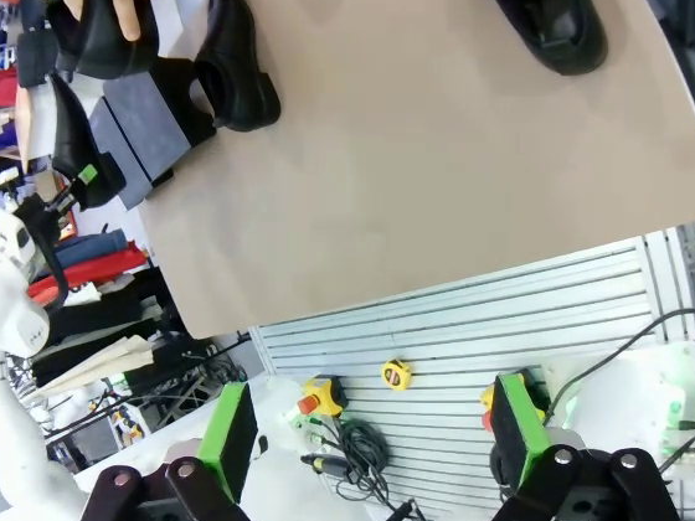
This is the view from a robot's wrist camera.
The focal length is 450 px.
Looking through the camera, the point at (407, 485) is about 98.1 centimeters away.
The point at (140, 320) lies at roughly 189.4 centimeters from the camera.
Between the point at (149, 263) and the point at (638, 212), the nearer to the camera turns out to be the point at (638, 212).
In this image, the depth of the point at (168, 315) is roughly 210.0 centimeters.
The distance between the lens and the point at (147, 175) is 89.0 centimeters.
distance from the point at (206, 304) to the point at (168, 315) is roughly 121.1 centimeters
